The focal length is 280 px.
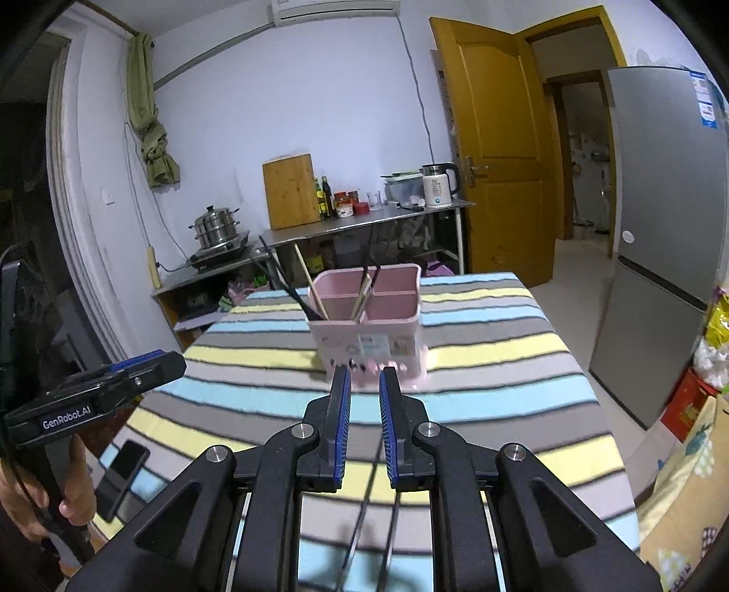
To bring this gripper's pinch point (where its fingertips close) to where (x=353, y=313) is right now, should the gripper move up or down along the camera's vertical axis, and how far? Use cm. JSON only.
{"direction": "up", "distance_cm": 2.6}

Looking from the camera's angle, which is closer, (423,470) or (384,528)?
(423,470)

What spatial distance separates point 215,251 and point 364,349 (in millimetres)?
1252

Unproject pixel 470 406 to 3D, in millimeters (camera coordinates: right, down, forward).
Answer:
(131, 122, 308)

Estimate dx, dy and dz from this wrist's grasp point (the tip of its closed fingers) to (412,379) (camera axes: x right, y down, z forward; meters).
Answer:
(0.066, 0.063, 0.237)

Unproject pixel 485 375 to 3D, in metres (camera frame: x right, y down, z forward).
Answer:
(0.166, 0.095, 0.348)

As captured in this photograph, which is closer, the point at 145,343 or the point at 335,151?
the point at 145,343

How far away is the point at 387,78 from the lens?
138.9cm

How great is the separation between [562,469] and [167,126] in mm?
2266

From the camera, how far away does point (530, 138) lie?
1.38 metres

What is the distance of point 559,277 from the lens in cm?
192.2

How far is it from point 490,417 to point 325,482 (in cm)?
28.5

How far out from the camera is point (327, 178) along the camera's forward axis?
1.63 metres

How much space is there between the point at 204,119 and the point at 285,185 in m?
0.77

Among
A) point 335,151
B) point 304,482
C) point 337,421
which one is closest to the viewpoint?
point 304,482

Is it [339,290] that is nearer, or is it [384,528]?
[384,528]

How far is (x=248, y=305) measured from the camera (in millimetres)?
738

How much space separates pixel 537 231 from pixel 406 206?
1.02 metres

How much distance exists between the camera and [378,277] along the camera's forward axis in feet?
1.31

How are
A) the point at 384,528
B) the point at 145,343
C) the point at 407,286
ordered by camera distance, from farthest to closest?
1. the point at 145,343
2. the point at 407,286
3. the point at 384,528

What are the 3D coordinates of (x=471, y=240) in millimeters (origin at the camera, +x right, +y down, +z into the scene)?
(668, -400, 1605)

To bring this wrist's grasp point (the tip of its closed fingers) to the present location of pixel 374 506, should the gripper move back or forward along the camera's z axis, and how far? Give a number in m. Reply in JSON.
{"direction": "forward", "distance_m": 0.096}

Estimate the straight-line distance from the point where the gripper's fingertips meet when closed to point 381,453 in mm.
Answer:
200

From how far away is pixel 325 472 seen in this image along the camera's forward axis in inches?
2.55

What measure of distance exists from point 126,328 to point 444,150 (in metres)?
2.19

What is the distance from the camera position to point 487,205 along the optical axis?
1525 millimetres

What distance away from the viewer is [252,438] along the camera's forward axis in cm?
32.4
